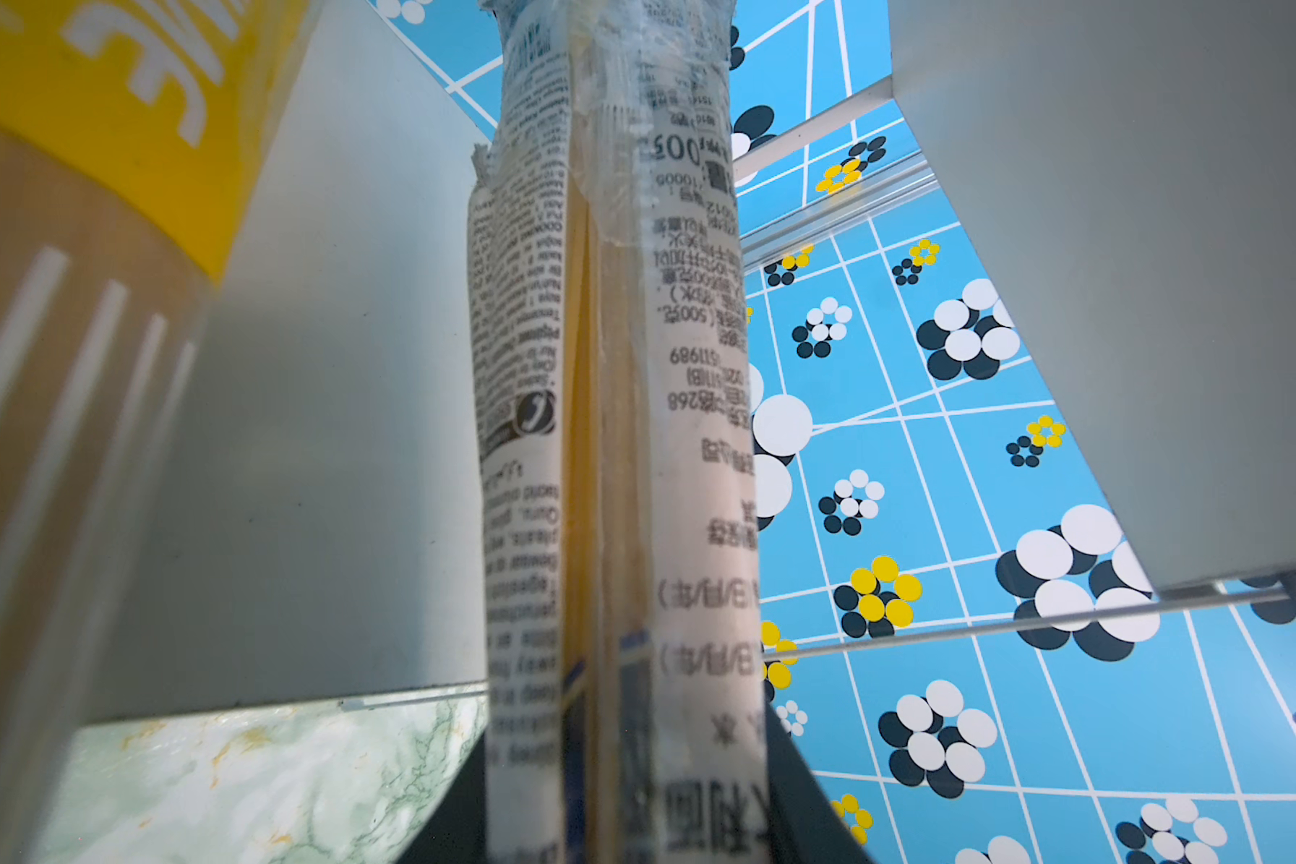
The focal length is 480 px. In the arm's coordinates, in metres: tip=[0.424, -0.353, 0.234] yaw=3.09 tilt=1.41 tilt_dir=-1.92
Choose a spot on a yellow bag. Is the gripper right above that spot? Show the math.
Yellow bag: pixel (97, 98)
Where the gripper would land: (88, 789)
Offset right in the picture ≈ -0.105 m
Offset up in the picture ≈ 0.039 m
Picture right, in the arm's axes = (cos(yaw), sin(yaw)) = (cos(3.09), sin(3.09)) = (-0.999, 0.052)
Picture up, in the arm's axes = (-sin(yaw), cos(yaw)) = (-0.052, -0.999)
Move = offset right · picture right + offset up · picture up = -0.105 · (-0.999, 0.052) + 0.039 · (-0.052, -0.999) = (0.103, -0.044) m
Goal = tip + move = (0.424, -0.353) + (0.103, -0.044) = (0.527, -0.397) m
Distance to move = √(0.103² + (-0.044)²) = 0.112 m
Lined up (within 0.02 m)? 0.112 ≥ 0.02, so no
